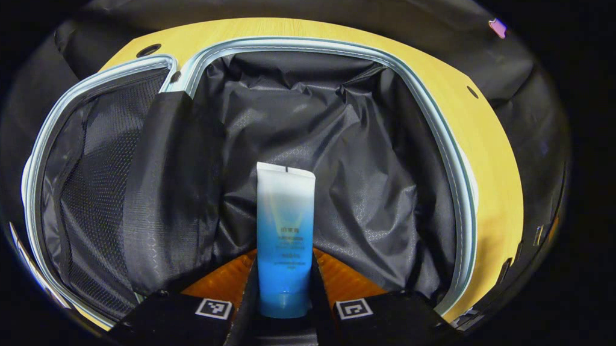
Operator: So how far away from us is the spot at pixel (235, 289) in this picture (inches)? Digits only.
Robot: 3.1
Operator: So how far away from us is the spot at pixel (384, 220) in this picture (inches)? Digits only.
Robot: 6.7
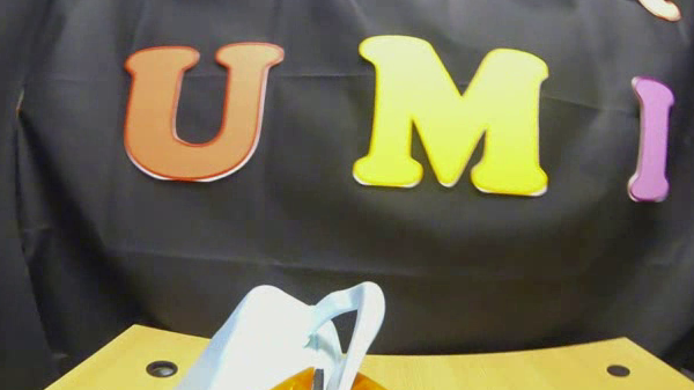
Operator: So how far away from us is the spot at pixel (349, 221) in this picture (inches)? Digits only.
Robot: 23.5
Operator: So how far away from us is the spot at pixel (435, 113) in this picture (inches)? Digits only.
Robot: 23.3
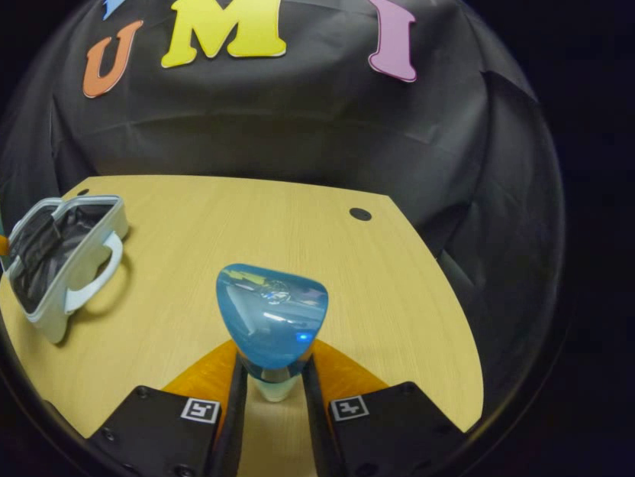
Operator: So how far away from us is the spot at pixel (231, 257) in this picture (inches)? Digits only.
Robot: 14.3
Operator: So how far away from us is the spot at pixel (188, 211) in this picture (inches)? Digits only.
Robot: 17.7
